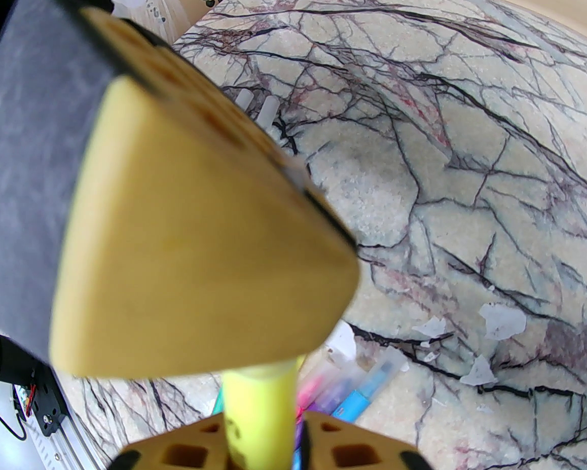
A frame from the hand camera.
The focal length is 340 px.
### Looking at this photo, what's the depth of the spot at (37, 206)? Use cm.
Estimated at 2.7 cm.

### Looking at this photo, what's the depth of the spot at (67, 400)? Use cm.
Estimated at 28.3 cm.

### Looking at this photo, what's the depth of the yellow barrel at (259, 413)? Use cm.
Estimated at 5.9 cm.

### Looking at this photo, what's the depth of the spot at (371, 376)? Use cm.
Estimated at 19.4 cm.

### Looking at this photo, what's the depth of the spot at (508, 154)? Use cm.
Estimated at 22.1 cm.

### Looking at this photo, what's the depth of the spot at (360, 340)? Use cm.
Estimated at 21.5 cm.

